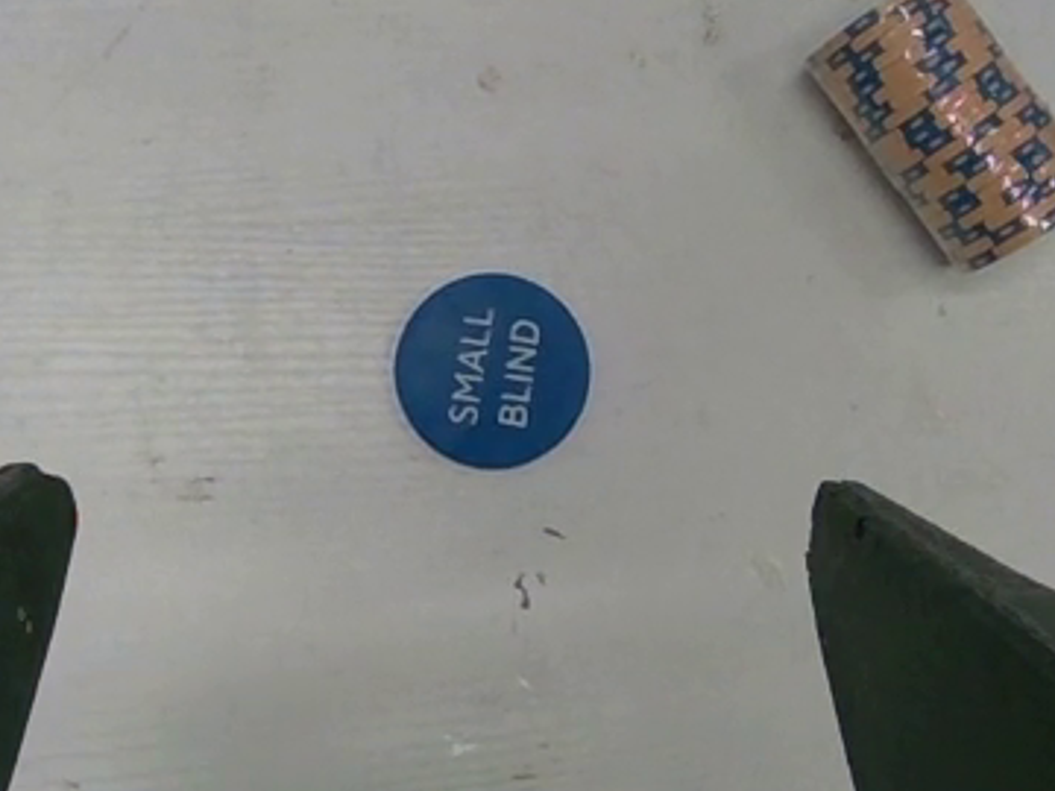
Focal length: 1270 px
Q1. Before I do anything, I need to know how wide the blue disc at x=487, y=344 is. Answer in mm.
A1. The blue disc at x=487, y=344: about 49 millimetres.

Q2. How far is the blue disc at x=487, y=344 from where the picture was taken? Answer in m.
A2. Looks like 0.321 metres.

